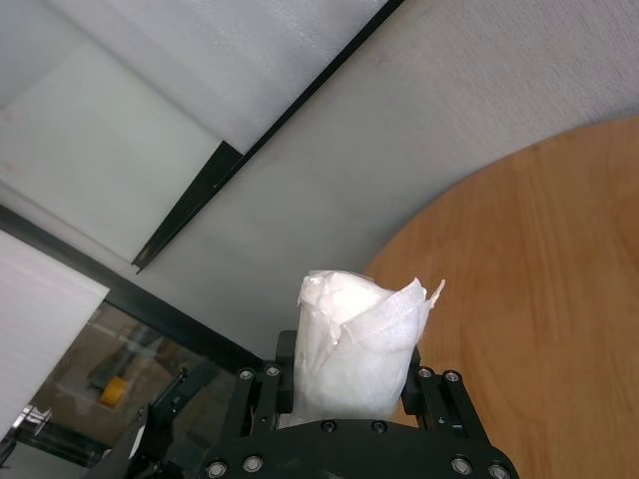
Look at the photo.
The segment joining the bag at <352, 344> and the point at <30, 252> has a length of 2.32 m.
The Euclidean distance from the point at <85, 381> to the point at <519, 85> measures 4.05 m.
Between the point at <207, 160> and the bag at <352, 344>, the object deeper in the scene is the point at <207, 160>.
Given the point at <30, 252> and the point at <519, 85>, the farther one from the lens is the point at <30, 252>.
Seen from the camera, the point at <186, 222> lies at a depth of 1.14 m.
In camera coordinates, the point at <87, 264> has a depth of 2.06 m.
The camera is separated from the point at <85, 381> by 3.46 m.
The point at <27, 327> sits 1.89 m from the camera.
